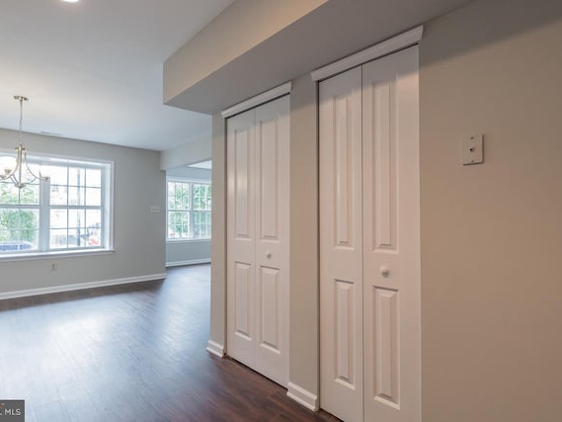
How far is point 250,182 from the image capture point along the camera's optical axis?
261 centimetres

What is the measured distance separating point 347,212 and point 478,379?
1.02m

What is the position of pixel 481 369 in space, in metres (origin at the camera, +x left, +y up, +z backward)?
(-0.88, -0.70, -1.40)

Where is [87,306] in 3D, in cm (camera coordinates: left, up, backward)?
(274, -135, -432)

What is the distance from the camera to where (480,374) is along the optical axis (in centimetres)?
140

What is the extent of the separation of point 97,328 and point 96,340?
39 centimetres

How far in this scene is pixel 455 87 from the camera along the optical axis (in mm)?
1485

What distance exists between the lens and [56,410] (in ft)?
6.53

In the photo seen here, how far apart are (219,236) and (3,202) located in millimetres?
4224

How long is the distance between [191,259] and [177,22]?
674cm

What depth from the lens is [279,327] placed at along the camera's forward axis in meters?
2.34

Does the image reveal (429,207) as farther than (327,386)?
No

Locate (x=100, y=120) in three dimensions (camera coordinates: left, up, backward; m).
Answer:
(2.49, 1.25, -4.22)

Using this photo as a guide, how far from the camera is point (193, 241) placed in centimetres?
816

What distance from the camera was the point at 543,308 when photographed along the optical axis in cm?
125

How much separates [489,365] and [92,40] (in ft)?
10.3

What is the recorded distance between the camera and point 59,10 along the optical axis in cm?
194

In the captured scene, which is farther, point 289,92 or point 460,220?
point 289,92

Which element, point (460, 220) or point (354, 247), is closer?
point (460, 220)

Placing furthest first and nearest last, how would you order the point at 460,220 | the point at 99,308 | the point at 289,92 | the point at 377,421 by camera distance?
the point at 99,308 → the point at 289,92 → the point at 377,421 → the point at 460,220

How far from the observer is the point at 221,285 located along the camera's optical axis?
9.48ft

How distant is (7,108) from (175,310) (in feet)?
10.7

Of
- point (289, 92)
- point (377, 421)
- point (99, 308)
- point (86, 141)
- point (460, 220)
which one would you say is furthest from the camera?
point (86, 141)
